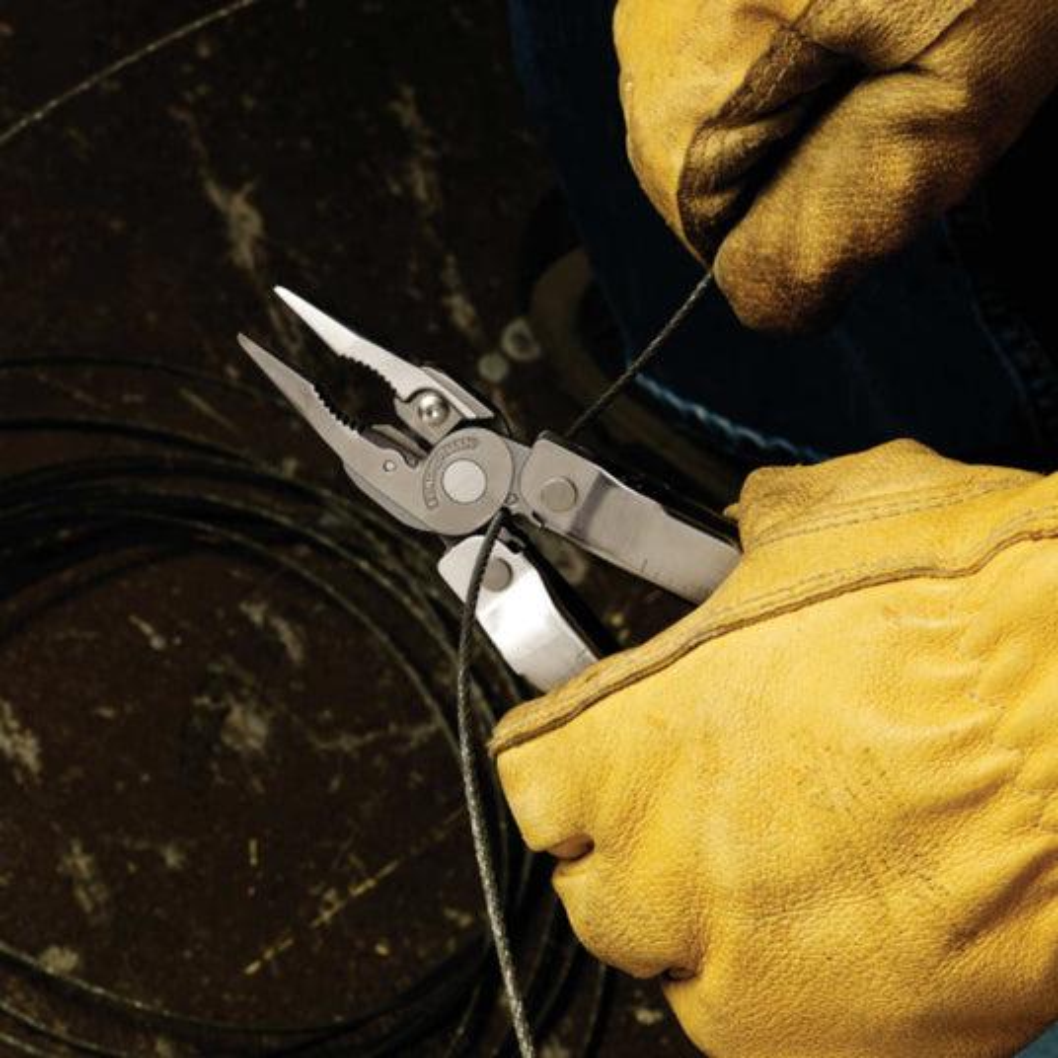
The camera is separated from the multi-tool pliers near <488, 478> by 0.365 m.
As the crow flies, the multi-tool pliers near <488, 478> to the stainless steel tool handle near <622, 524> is 0.035 m.
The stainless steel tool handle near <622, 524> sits 0.356 m from the camera.
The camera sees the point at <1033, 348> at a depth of 0.395 m.
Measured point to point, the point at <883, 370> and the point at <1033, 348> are 0.041 m apart.
